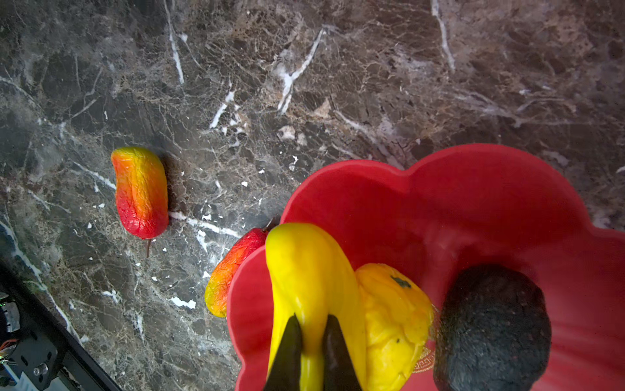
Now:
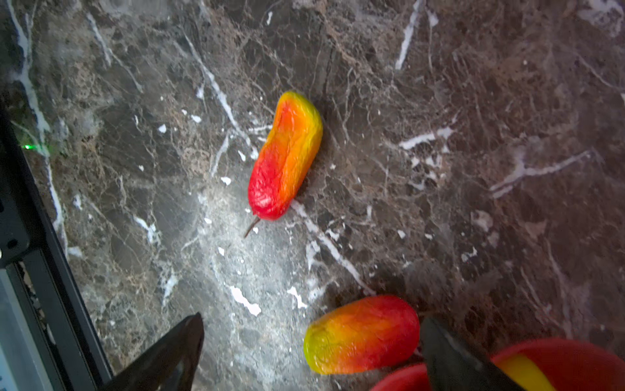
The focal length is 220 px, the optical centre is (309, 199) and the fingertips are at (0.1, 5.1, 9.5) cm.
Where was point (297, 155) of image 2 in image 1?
[136, 183]
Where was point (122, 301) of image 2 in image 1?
[121, 354]
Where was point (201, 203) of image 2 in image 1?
[129, 255]
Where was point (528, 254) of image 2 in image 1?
[330, 131]
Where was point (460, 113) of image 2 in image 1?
[231, 77]
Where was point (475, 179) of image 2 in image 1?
[265, 110]
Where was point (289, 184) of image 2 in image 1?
[141, 204]
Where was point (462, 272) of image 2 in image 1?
[296, 179]
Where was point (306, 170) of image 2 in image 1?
[157, 188]
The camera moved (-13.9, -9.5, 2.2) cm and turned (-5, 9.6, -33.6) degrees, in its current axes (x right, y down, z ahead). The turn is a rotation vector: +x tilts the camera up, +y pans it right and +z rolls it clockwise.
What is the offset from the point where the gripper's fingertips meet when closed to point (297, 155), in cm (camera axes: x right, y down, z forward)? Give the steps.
Same point in image 1: (136, 183)
Lens distortion: small
Corrected for the turn = (136, 183) rotated by (5, -9.6, 33.6) degrees = (115, 37)
Shift in x = 115 − 297 = -182 px
Pixels from centre = 115 − 309 = -194 px
Depth = (focal length × move right − pixels from centre × move ahead) ÷ shift = (220 × (-13.9) − (-194) × 2.2) ÷ (-182) = (-3058 − (-426.8)) ÷ (-182) = -2631.2 ÷ (-182) = 14.5 cm
Right of the camera ≈ -0.8 cm
Down from the camera ≈ -2.7 cm
Offset = (right, down, depth) − fingertips = (-0.8, -2.7, 14.5) − (0.1, 5.1, 9.5) = (-0.9, -7.8, 5.0) cm
Would the fingertips close on that exact spot? no
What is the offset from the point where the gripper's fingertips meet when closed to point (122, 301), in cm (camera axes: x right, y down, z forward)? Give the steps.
Same point in image 1: (121, 354)
Lens distortion: small
Corrected for the turn = (121, 354) rotated by (5, -9.6, 33.6) degrees = (-8, 197)
Shift in x = -8 − 122 = -130 px
Pixels from centre = -8 − 309 = -317 px
Depth = (focal length × move right − pixels from centre × move ahead) ÷ shift = (220 × (-13.9) − (-317) × 2.2) ÷ (-130) = (-3058 − (-697.4)) ÷ (-130) = -2360.6 ÷ (-130) = 18.2 cm
Right of the camera ≈ -15.6 cm
Down from the camera ≈ 7.9 cm
Offset = (right, down, depth) − fingertips = (-15.6, 7.9, 18.2) − (0.1, 5.1, 9.5) = (-15.7, 2.8, 8.7) cm
Would the fingertips close on that exact spot? no
